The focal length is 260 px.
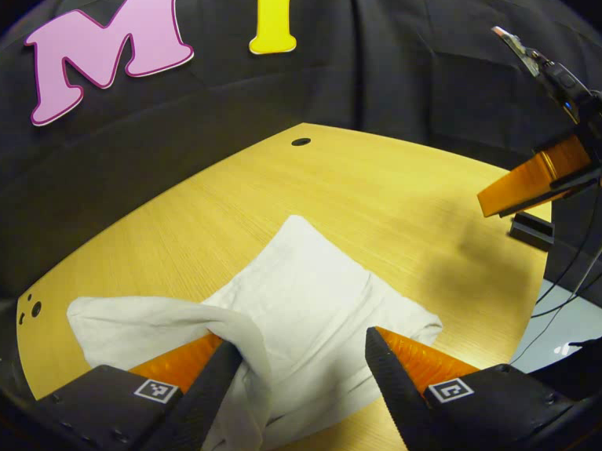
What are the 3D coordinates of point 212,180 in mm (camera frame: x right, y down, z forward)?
(-213, -123, 566)

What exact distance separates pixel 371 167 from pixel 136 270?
500 millimetres

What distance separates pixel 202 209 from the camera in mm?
468

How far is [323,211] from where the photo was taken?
1.302 ft

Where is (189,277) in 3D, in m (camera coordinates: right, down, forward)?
(-0.160, 0.085, 0.329)

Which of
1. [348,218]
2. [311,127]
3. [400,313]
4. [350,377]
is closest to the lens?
[350,377]

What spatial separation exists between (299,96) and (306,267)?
2.044ft

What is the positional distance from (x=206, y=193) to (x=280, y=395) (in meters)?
0.466

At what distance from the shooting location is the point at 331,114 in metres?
0.774

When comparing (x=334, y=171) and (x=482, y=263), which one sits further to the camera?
(x=334, y=171)

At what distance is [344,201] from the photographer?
0.410m

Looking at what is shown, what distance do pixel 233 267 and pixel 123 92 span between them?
1.406ft

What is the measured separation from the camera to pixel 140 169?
1.540ft

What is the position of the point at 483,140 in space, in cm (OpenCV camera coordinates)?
(62.4, -32.9, 64.7)

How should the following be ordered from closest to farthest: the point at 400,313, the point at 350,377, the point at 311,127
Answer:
the point at 350,377 < the point at 400,313 < the point at 311,127

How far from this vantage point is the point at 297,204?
0.425 m

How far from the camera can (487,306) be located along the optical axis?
22.1 cm

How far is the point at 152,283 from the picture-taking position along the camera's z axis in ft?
1.079

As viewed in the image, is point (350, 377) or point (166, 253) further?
point (166, 253)

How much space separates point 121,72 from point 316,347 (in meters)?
0.585

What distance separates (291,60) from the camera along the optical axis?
557mm

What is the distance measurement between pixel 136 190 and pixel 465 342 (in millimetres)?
678
